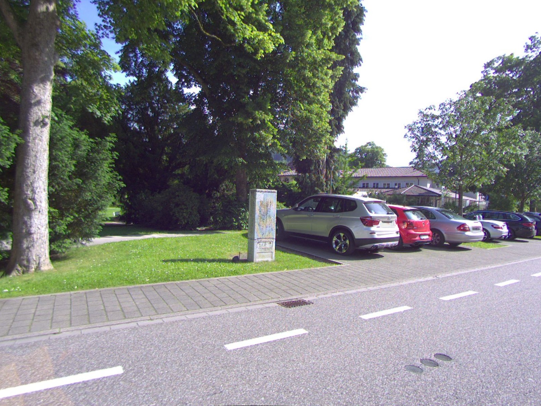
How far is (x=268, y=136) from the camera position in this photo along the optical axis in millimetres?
16280

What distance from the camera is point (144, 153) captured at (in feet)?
80.8

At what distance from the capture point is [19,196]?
630cm

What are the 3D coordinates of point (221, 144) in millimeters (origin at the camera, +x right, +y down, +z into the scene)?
(-2424, -2780, 16489)

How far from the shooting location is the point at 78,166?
8032 mm

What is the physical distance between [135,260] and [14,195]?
2618 millimetres

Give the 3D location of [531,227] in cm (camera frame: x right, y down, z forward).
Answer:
(1384, 123, 1840)

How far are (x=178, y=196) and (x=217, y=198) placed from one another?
463 centimetres

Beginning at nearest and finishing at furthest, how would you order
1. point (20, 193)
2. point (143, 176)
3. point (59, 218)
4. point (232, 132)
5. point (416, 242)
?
point (20, 193) < point (59, 218) < point (416, 242) < point (232, 132) < point (143, 176)

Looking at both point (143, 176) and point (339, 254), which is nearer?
point (339, 254)

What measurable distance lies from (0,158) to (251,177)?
14118mm

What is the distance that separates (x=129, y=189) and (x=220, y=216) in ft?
35.1

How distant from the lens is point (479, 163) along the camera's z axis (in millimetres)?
13616

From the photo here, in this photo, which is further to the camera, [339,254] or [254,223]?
[339,254]

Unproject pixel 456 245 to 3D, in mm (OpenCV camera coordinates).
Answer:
(6910, 1534, 12728)

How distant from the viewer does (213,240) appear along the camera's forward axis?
10361 mm

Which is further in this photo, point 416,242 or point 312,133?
point 312,133

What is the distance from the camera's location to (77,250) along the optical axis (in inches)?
356

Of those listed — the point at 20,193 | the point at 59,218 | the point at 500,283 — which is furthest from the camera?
the point at 59,218

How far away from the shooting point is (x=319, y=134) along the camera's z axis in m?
18.4

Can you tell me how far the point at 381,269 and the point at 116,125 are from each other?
2197 cm

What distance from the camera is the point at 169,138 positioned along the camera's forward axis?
2809 centimetres

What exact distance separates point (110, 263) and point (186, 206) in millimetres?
11333
